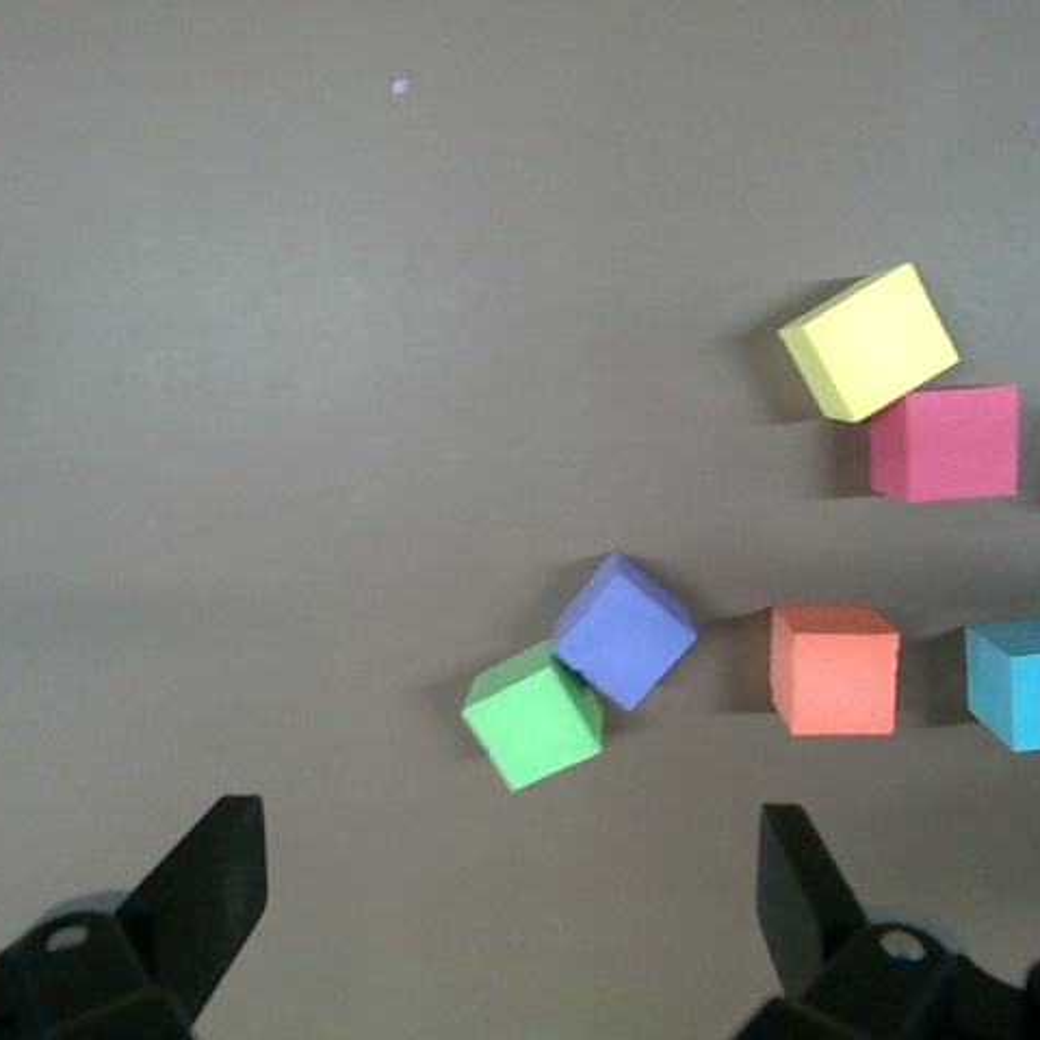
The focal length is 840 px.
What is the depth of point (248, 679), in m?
0.55
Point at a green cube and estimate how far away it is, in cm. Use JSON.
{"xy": [531, 713], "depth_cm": 48.8}
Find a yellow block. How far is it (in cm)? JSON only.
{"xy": [869, 345], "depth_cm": 44.7}
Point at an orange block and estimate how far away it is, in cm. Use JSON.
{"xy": [835, 655], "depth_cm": 47.9}
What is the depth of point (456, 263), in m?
0.50
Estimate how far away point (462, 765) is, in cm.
56.0
